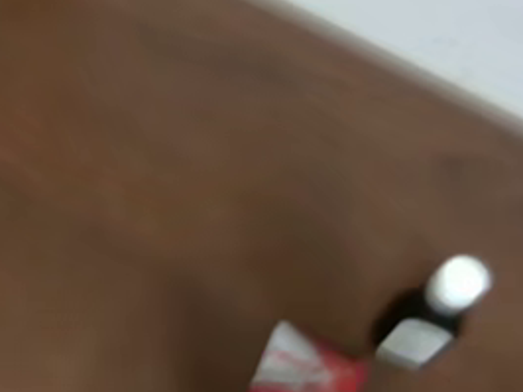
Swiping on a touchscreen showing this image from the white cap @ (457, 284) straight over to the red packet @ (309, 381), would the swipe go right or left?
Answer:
left
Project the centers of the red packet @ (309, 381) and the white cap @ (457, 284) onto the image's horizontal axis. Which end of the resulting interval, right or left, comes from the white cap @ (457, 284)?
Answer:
right
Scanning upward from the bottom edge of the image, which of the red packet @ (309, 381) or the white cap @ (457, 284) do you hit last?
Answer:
the white cap
